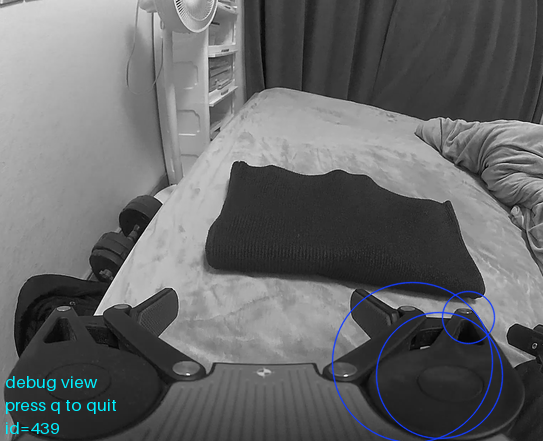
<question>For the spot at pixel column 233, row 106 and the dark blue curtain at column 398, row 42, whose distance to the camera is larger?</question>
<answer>spot at pixel column 233, row 106</answer>
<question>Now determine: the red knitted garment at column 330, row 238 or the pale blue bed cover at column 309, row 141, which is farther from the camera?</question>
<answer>pale blue bed cover</answer>
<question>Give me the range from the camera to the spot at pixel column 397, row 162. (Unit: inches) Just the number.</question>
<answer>31.2</answer>
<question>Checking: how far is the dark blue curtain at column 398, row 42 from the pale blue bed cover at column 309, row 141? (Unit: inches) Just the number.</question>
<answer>38.2</answer>
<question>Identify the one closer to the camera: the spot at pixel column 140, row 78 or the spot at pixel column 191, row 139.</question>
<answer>spot at pixel column 140, row 78</answer>
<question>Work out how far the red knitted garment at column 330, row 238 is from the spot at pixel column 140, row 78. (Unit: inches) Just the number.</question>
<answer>40.4</answer>
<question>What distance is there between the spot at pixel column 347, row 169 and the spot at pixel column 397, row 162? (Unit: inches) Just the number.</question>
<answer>9.3</answer>
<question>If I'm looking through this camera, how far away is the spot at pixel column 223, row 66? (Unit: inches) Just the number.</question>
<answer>48.7</answer>
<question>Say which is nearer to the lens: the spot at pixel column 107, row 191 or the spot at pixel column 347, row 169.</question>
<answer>spot at pixel column 347, row 169</answer>
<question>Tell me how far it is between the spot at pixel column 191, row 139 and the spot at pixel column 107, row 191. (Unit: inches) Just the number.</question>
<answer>19.0</answer>
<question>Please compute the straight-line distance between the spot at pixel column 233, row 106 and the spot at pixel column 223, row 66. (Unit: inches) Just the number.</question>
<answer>12.1</answer>
